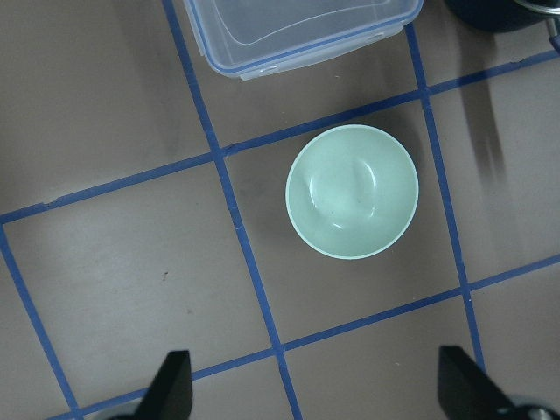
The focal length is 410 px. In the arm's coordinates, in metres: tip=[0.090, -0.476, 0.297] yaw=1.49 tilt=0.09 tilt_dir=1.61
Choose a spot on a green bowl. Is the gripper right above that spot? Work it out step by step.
Green bowl: pixel (353, 179)
Where the gripper would land: (269, 234)
Error right in the image: about 0.093 m
Error up in the image: about 0.061 m
Image right, in the arm's axes = (cos(yaw), sin(yaw)) = (cos(1.49), sin(1.49)) = (0.081, 0.997)
Image up, in the arm's axes = (-sin(yaw), cos(yaw)) = (-0.997, 0.081)
Move = error right * image right + error up * image up = 0.093 * (0.081, 0.997) + 0.061 * (-0.997, 0.081) = (-0.053, 0.098) m
Target = tip + move = (0.090, -0.476) + (-0.053, 0.098) = (0.037, -0.378) m
Length of the move = sqrt((-0.053)^2 + 0.098^2) = 0.111 m
Lined up (within 0.02 m)? 0.111 >= 0.02, so no
